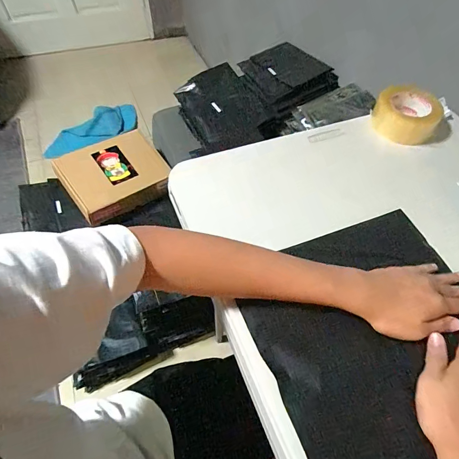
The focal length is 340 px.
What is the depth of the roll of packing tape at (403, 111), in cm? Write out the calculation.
Edge pixels: (370, 115), (444, 115)
Real span ≈ 13.8 cm
Span in the image = 444 - 370 = 74 px
Distance = focal length × real span / span in the image = 340 × 13.8 / 74 = 63.4 cm
